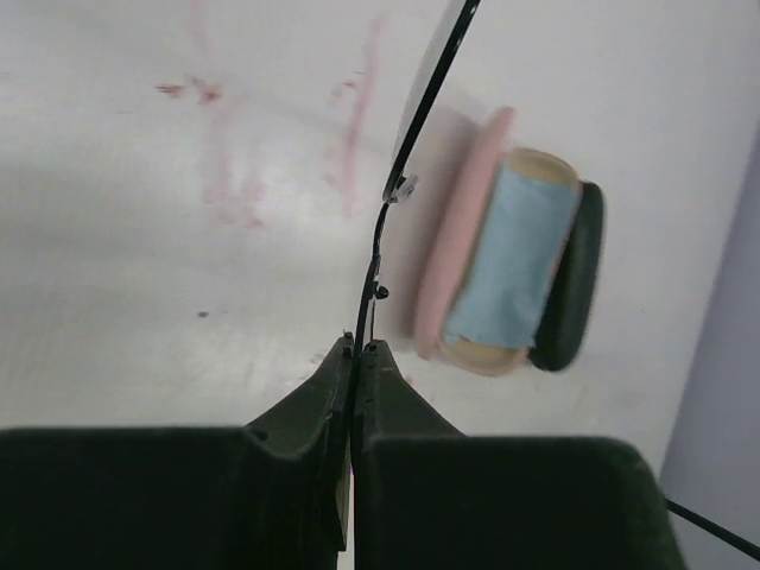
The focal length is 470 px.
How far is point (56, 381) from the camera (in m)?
0.186
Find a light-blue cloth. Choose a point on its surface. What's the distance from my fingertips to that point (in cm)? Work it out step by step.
Where the fingertips would meet: pixel (363, 349), depth: about 14.9 cm
Light-blue cloth: pixel (496, 311), depth: about 32.2 cm
Ahead = object depth - fingertip depth = 32.2 - 14.9 = 17.3 cm
Right of the fingertips: about 8.5 cm
Down from the fingertips: about -0.4 cm
Straight-line distance = sqrt(ahead^2 + right^2 + down^2) = sqrt(17.3^2 + 8.5^2 + (-0.4)^2) = 19.3 cm
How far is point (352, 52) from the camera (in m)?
0.243
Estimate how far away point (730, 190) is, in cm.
67.9
